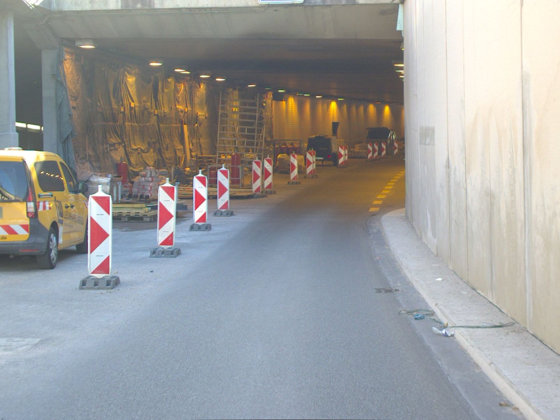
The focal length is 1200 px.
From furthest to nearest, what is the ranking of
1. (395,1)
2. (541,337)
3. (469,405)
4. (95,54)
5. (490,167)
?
(95,54), (395,1), (490,167), (541,337), (469,405)

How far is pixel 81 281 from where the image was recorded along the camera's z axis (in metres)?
16.3

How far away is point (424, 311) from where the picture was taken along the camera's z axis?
13061 millimetres

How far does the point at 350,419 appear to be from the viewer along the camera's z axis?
7.65 metres

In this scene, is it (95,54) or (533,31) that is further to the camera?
(95,54)

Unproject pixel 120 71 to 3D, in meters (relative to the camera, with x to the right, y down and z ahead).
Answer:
(-4.87, -4.20, 36.71)

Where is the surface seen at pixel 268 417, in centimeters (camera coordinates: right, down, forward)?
(-8, 133, 775)

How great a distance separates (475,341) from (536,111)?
203cm

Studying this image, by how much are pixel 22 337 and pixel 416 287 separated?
6018mm

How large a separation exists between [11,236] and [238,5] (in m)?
12.8

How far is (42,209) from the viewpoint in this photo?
17.3 metres

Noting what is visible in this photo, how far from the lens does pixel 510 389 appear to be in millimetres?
8501

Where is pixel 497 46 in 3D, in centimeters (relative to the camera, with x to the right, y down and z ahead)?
(227, -169, 1248)

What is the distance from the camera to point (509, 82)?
11727 millimetres

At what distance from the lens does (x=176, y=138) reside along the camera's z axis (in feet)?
148

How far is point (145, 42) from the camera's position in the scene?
3275 cm

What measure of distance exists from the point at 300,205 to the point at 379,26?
632 centimetres

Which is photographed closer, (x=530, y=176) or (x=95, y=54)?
(x=530, y=176)

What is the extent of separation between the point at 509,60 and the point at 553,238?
2.59 m

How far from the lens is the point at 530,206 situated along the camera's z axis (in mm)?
10823

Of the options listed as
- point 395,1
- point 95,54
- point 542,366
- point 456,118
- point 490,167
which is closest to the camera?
point 542,366

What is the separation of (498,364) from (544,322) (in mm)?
1224

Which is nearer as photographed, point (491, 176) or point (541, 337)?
point (541, 337)
